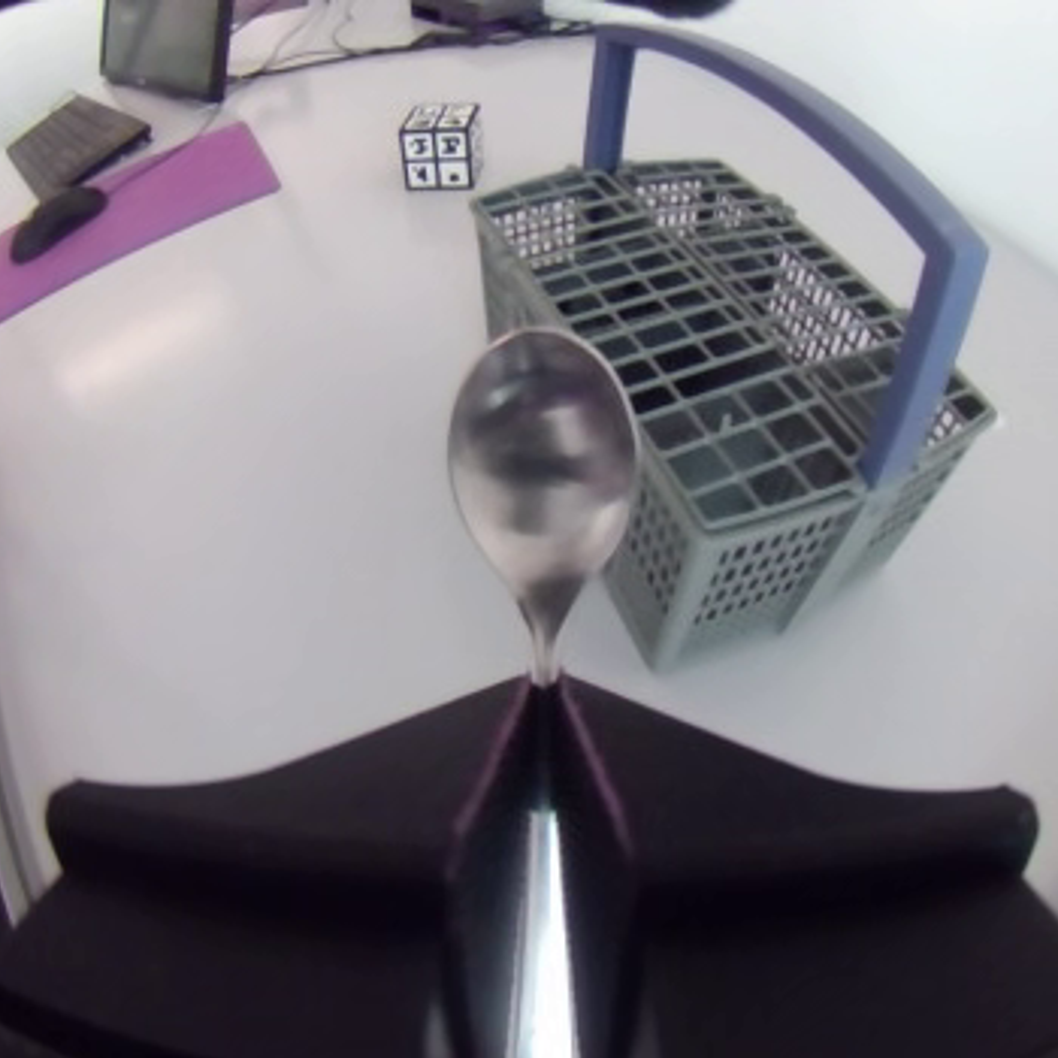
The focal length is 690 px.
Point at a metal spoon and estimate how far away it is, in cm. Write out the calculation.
Location: (542, 451)
Edge pixels: (460, 507), (627, 507)
Size in the image = 627 - 460 = 167 px
Real size ≈ 2.3 cm
Depth = focal length · real size / size in the image = 690 · 2.3 / 167 = 9.5 cm
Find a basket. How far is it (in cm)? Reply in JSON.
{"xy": [645, 255], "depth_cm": 28.7}
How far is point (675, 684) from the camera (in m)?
0.298
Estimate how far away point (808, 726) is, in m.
0.283
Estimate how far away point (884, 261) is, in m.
0.498
